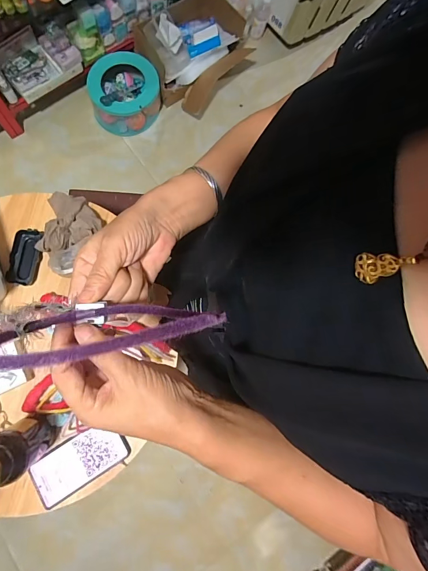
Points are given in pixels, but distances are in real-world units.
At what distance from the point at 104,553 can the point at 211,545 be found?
36.1cm

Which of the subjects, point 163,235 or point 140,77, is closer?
point 163,235

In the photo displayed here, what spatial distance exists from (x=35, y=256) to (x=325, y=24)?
1.668 m

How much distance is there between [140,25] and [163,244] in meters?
1.377

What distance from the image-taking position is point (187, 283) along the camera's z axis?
1.467ft

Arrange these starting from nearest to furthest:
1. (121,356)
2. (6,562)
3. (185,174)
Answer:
(121,356) < (185,174) < (6,562)

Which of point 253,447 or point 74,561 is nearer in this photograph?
point 253,447

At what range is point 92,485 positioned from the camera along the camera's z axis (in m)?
0.597

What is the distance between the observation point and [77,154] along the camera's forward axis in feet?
4.282

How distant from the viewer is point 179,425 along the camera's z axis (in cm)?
26.4

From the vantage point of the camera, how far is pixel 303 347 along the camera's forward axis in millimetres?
248

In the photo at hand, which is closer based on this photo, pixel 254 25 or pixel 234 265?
pixel 234 265

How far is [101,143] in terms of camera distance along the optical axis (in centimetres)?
132.8

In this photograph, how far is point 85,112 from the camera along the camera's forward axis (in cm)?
140.4

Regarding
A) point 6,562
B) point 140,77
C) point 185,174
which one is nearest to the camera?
point 185,174

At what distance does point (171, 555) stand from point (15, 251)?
1181 mm

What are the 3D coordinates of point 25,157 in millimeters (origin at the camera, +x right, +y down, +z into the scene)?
(-799, -546, 1255)

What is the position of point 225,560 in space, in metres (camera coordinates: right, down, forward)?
(0.010, 0.893, 1.273)

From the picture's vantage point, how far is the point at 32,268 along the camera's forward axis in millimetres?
611

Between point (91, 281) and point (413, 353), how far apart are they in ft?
0.717

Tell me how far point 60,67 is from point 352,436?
1439 millimetres

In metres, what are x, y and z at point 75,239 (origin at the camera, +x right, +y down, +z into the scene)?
(-0.260, -0.090, 0.583)

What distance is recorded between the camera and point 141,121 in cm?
134.5
